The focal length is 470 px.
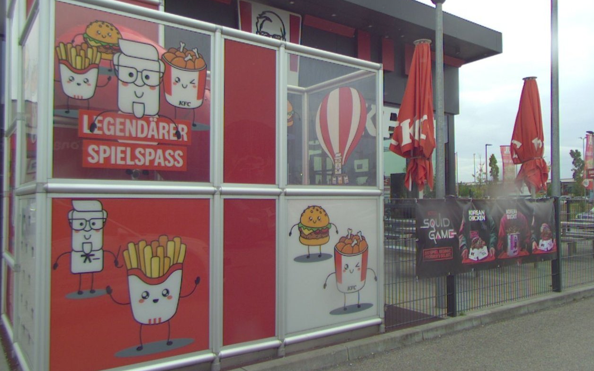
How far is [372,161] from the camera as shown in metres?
4.53

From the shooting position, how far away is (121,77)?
10.4 feet

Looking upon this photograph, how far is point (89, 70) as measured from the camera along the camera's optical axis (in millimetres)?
3042

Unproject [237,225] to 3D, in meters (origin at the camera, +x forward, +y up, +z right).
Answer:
(3.68, -0.30, -0.47)

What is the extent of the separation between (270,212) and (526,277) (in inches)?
202

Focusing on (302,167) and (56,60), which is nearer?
(56,60)

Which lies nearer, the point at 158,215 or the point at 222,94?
the point at 158,215

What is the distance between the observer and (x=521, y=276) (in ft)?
24.7

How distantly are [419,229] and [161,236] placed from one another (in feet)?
8.99

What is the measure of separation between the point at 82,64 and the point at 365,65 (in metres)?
2.65

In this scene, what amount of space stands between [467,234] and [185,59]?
12.1ft

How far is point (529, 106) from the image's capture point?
463 inches

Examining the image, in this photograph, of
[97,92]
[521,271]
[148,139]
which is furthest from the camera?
[521,271]

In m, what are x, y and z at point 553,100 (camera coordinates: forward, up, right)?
(7.08, 1.22, 3.82)

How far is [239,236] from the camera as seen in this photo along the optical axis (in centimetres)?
369

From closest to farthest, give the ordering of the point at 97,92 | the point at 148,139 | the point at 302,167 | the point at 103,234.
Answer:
the point at 103,234, the point at 148,139, the point at 97,92, the point at 302,167

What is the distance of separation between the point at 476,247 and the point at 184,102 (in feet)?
12.4

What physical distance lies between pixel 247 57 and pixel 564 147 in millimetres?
49269

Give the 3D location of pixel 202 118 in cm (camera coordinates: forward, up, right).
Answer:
(371, 52, -76)

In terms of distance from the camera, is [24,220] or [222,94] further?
[222,94]

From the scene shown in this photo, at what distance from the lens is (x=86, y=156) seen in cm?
302

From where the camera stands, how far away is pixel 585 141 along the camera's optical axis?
36065mm

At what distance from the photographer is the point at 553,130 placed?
6994 millimetres
